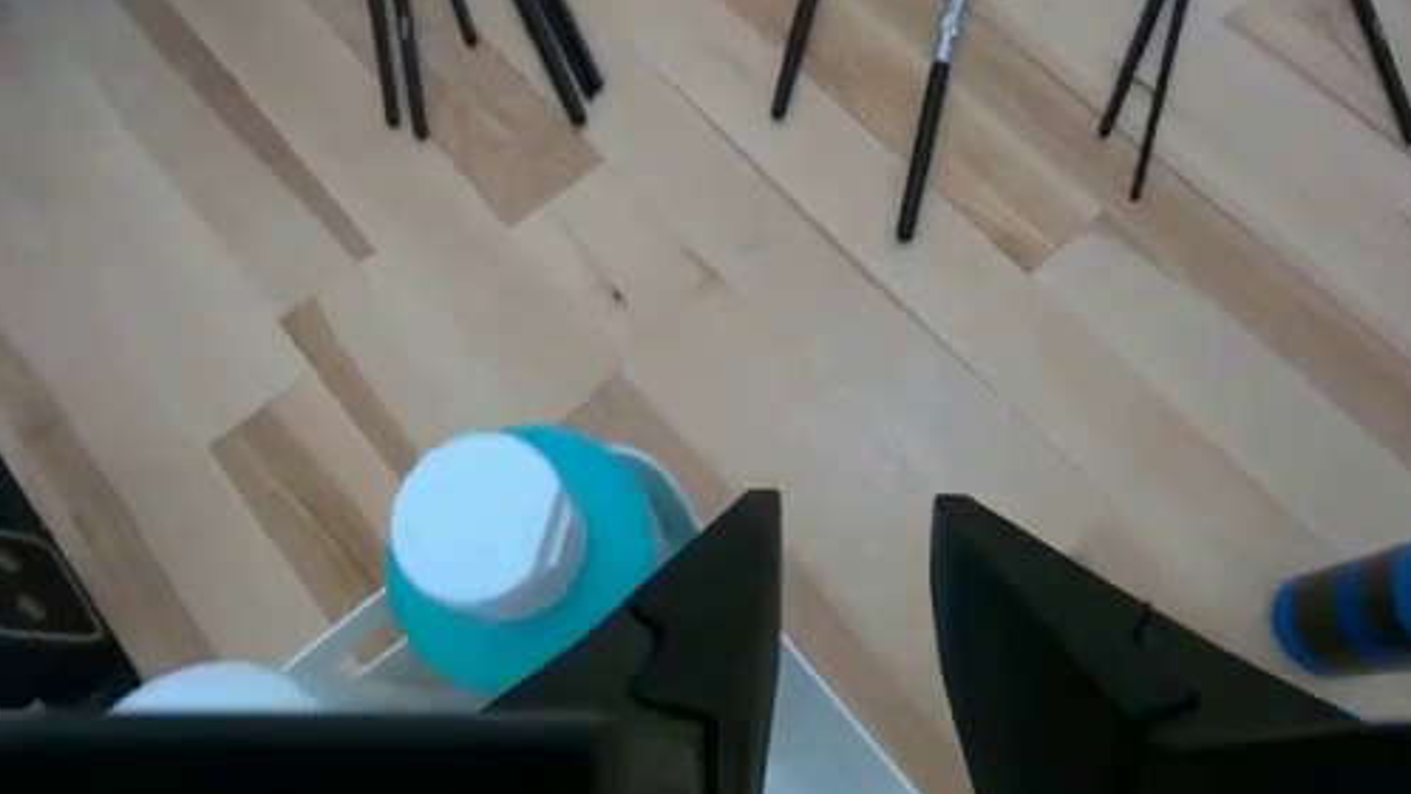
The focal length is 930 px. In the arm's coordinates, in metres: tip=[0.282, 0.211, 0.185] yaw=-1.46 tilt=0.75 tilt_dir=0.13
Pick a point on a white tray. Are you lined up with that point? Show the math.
White tray: at (800, 767)
Going straight down, the gripper lands at: (818, 667)
Error right in the picture ≈ -0.006 m
Error up in the picture ≈ -0.028 m
Picture right, in the arm's axes = (cos(yaw), sin(yaw)) = (cos(-1.46), sin(-1.46)) = (0.111, -0.994)
Picture up, in the arm's axes = (-sin(yaw), cos(yaw)) = (0.994, 0.111)
Move = error right × picture right + error up × picture up = -0.006 × (0.111, -0.994) + (-0.028) × (0.994, 0.111) = (-0.028, 0.003) m
Goal = tip + move = (0.282, 0.211) + (-0.028, 0.003) = (0.254, 0.214) m
Length of the move = √((-0.028)² + 0.003²) = 0.028 m
Lined up (within 0.02 m)? 0.028 ≥ 0.02, so no
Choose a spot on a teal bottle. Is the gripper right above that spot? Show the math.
Teal bottle: at (502, 554)
Going straight down, the gripper lands at: (818, 667)
Error right in the picture ≈ -0.052 m
Error up in the picture ≈ 0.004 m
Picture right, in the arm's axes = (cos(yaw), sin(yaw)) = (cos(-1.46), sin(-1.46)) = (0.111, -0.994)
Picture up, in the arm's axes = (-sin(yaw), cos(yaw)) = (0.994, 0.111)
Move = error right × picture right + error up × picture up = -0.052 × (0.111, -0.994) + 0.004 × (0.994, 0.111) = (-0.002, 0.052) m
Goal = tip + move = (0.282, 0.211) + (-0.002, 0.052) = (0.280, 0.263) m
Length of the move = √((-0.002)² + 0.052²) = 0.052 m
Lined up (within 0.02 m)? 0.052 ≥ 0.02, so no
